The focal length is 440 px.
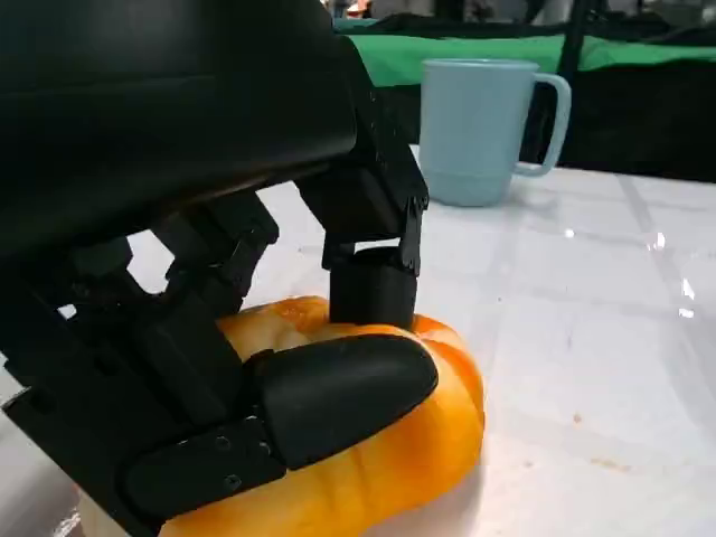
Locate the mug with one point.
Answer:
(484, 128)

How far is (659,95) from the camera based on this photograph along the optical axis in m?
0.609

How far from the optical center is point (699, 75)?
58.8 centimetres

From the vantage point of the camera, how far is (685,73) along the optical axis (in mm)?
593

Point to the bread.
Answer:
(415,446)

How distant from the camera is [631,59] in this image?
0.609 metres

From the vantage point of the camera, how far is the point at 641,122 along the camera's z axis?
631 mm

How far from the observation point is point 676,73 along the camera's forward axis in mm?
596
